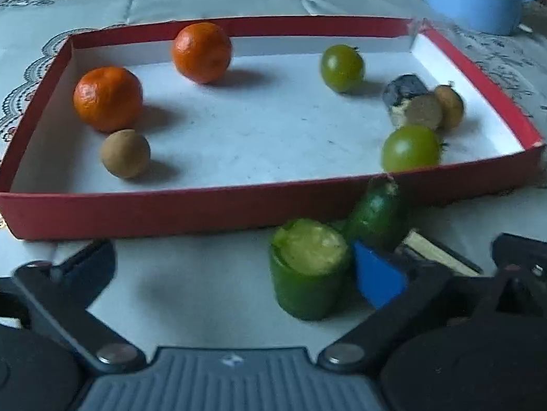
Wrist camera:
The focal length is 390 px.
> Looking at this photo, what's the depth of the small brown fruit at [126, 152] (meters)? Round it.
0.19 m
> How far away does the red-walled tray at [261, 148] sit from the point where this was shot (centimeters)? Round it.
23 cm
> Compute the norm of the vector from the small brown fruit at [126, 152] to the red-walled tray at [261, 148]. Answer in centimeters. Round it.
8 cm
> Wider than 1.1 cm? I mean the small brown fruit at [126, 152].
Yep
